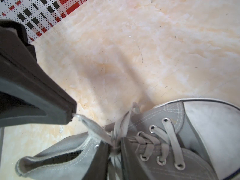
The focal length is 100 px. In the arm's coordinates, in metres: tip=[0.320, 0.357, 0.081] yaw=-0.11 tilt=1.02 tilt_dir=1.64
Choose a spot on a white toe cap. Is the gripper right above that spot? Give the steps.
White toe cap: pixel (202, 125)
Where the gripper would land: (114, 146)
Gap right in the image ≈ 0.087 m
Gap up in the image ≈ 0.018 m
Image right, in the arm's axes = (cos(yaw), sin(yaw)) = (cos(-0.11), sin(-0.11)) = (0.994, -0.110)
Image up, in the arm's axes = (-sin(yaw), cos(yaw)) = (0.110, 0.994)
Move = gap right × image right + gap up × image up = 0.087 × (0.994, -0.110) + 0.018 × (0.110, 0.994) = (0.088, 0.008) m
Target = tip + move = (0.320, 0.357) + (0.088, 0.008) = (0.408, 0.365) m
Length of the move = √(0.088² + 0.008²) = 0.088 m
Lined up (within 0.02 m)? 0.088 ≥ 0.02, so no
